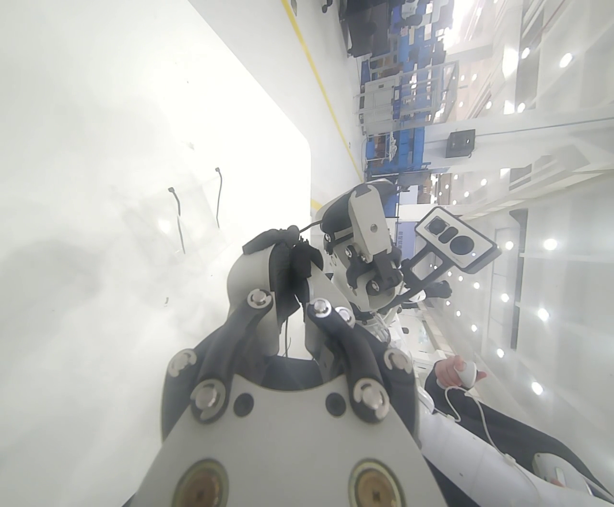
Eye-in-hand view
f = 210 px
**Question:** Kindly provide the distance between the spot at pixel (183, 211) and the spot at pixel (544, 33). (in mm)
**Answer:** Looks like 6908 millimeters.

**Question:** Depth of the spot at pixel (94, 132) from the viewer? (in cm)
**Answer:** About 20.0 centimeters from the camera.

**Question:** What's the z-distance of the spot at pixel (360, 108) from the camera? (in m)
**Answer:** Approximately 4.633 meters.

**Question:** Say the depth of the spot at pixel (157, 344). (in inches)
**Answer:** Depth: 10.4 inches.

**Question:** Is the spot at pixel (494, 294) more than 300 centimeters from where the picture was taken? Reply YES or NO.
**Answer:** YES

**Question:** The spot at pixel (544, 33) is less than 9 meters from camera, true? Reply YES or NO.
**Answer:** YES

